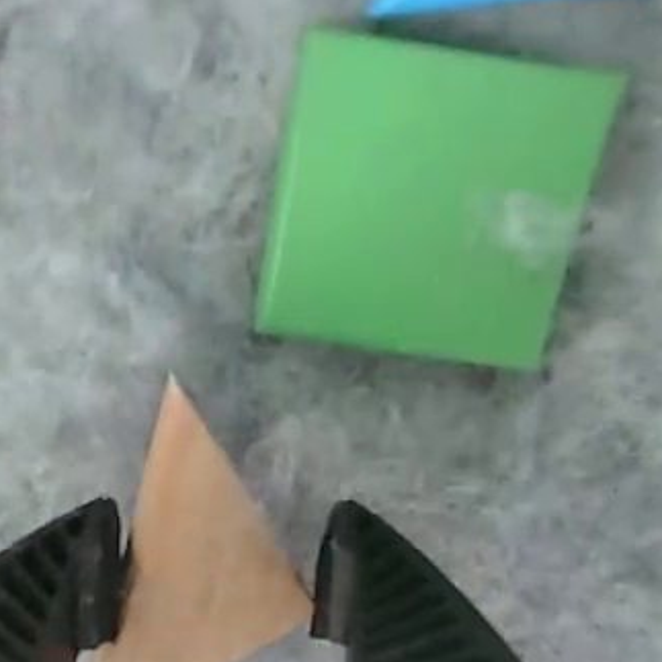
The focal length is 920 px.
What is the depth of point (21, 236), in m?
0.12
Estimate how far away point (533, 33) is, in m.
0.11
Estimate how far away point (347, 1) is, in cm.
10.6
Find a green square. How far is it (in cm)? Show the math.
Pixel: (437, 169)
Opposite edges: (416, 354), (463, 52)
Apparent size = sqrt((463 - 416)^2 + (354 - 52)^2) = 306 px
Physical size: about 3.5 cm
Distance from the camera = focal length * physical size / apparent size = 920 * 3.5 / 306 = 10.5 cm
